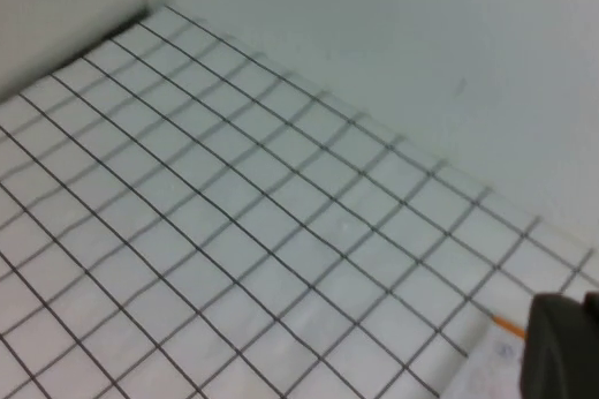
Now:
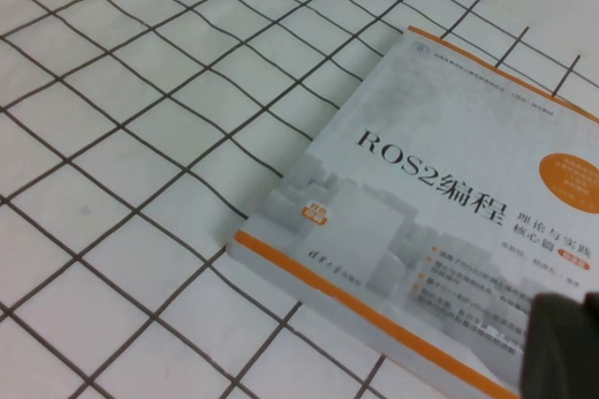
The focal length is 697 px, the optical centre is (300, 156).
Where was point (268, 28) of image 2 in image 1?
[350, 329]
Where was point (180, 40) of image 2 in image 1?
[263, 360]
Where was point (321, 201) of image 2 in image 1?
out of view
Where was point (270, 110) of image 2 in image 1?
out of view
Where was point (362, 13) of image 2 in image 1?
[451, 293]
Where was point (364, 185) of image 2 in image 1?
out of view
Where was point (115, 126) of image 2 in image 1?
out of view
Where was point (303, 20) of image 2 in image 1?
[386, 312]
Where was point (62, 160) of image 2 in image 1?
out of view
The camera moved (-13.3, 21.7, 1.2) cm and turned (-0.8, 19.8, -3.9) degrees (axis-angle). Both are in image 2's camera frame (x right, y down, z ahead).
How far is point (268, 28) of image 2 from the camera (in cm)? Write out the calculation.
Match in image 1: (350, 329)
Lens distortion: small
Corrected for the turn = (350, 329) rotated by (0.8, -19.8, 3.9) degrees = (92, 320)
Disparity in y = 320 − 28 = 292 px
Pixels from centre = 320 − 156 = 164 px
Depth = (focal length × move down − pixels from centre × move ahead) ÷ disparity = (697 × 21.7 − 164 × 1.2) ÷ 292 = (15124.9 − 196.8) ÷ 292 = 14928.1 ÷ 292 = 51.1 cm
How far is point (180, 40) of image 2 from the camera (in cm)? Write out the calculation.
Match in image 1: (263, 360)
Lens distortion: small
Corrected for the turn = (263, 360) rotated by (0.8, -19.8, 3.9) degrees = (-8, 355)
Disparity in y = 355 − 40 = 315 px
Pixels from centre = 355 − 156 = 199 px
Depth = (focal length × move down − pixels from centre × move ahead) ÷ disparity = (697 × 21.7 − 199 × 1.2) ÷ 315 = (15124.9 − 238.8) ÷ 315 = 14886.1 ÷ 315 = 47.3 cm
